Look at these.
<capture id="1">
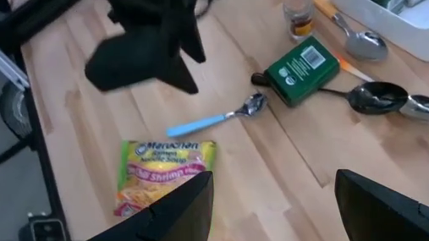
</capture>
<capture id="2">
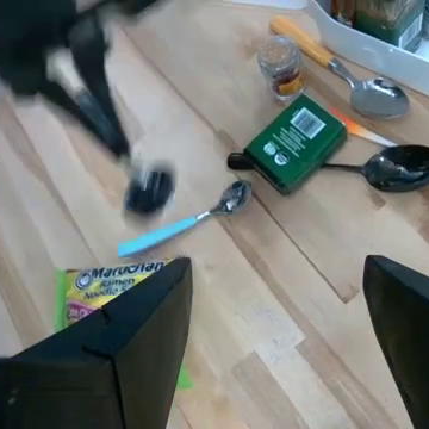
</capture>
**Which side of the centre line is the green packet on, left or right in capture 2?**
Left.

